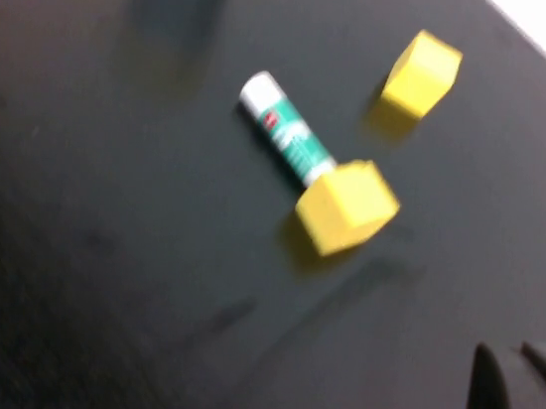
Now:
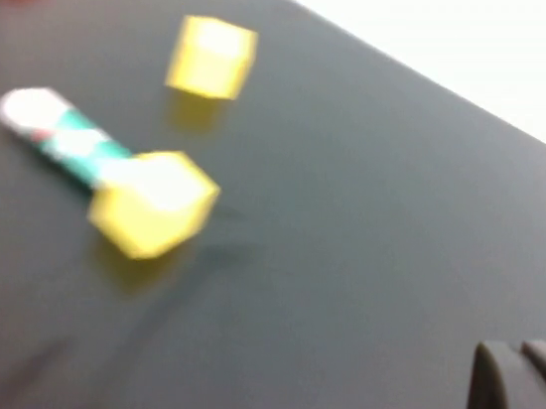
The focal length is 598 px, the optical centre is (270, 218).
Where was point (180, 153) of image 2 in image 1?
[373, 162]
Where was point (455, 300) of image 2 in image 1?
out of view
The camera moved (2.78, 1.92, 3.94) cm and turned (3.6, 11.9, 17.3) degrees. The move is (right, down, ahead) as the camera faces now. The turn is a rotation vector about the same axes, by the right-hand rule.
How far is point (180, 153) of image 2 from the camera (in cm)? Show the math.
Match in image 1: (373, 162)
Lens distortion: small
Without the rotation = (373, 162) rotated by (-3.6, -11.9, -17.3) degrees = (234, 191)
Parallax in x = 234 − 180 = 54 px
Pixels from centre = 234 − 270 = -36 px
Depth = (focal length × move right − pixels from centre × move ahead) / parallax = (598 × 2.78 − (-36) × 3.94) / 54 = (1662.44 − (-141.84)) / 54 = 1804.28 / 54 = 33.4 cm
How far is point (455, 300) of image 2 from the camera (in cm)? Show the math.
Match in image 1: out of view, so can't triangulate
Estimated depth ≈ 35.3 cm
